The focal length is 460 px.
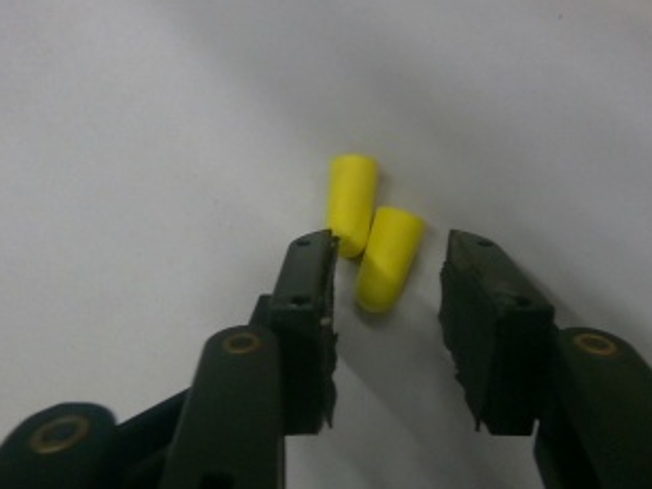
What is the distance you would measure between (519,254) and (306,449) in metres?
0.070

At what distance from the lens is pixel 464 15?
0.131 m

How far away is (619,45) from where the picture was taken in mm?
124

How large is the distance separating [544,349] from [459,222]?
0.053 metres

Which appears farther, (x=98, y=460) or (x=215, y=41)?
(x=215, y=41)

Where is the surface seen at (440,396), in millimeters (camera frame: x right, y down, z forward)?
(27, 36, 108)

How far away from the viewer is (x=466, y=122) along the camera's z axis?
123 mm

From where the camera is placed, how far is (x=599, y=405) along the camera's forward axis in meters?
0.054

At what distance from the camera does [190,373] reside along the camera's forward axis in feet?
0.374

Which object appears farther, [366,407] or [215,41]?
[215,41]

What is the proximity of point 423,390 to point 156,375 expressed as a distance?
0.214ft

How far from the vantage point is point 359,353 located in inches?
4.39

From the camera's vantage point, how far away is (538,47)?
0.127 m

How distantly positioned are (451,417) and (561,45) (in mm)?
105

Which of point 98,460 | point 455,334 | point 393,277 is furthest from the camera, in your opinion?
point 393,277

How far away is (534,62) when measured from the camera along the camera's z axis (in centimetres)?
12.6

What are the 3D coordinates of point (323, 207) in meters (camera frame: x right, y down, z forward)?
(0.000, -0.010, 0.121)

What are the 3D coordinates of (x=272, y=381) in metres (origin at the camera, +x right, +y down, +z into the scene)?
(-0.007, 0.018, 0.061)

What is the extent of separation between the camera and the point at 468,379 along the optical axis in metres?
0.079

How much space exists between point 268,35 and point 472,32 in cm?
5.9

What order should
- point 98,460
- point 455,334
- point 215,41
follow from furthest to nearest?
point 215,41 → point 455,334 → point 98,460

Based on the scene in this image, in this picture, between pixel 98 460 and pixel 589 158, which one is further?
pixel 589 158
